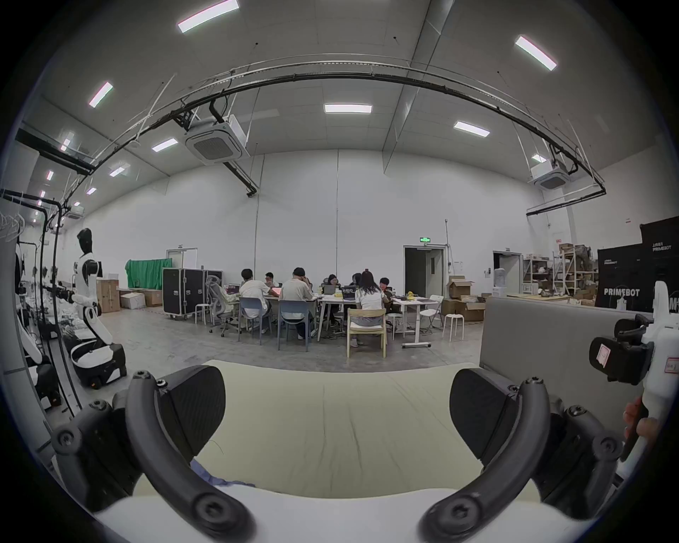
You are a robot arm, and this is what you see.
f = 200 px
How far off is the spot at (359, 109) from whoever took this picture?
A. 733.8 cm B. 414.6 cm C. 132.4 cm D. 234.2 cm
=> B.
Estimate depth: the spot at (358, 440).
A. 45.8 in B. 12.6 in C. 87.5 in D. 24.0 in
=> D.
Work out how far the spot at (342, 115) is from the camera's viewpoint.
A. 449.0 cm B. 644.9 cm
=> A.
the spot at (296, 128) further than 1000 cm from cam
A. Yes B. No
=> B.
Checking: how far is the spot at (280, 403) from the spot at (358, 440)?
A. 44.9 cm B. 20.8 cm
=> A.
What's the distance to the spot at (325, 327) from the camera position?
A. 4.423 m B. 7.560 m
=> A.
